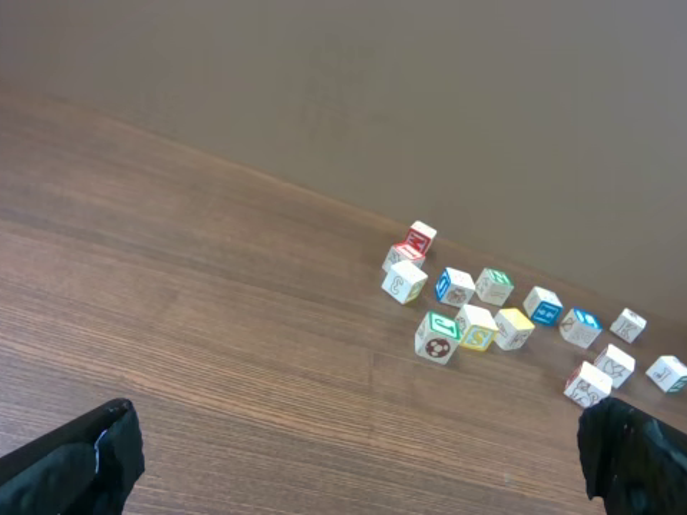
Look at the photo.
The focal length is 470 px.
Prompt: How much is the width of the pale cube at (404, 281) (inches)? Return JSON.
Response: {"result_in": 1.5}

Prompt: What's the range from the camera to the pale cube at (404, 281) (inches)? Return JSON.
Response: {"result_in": 18.3}

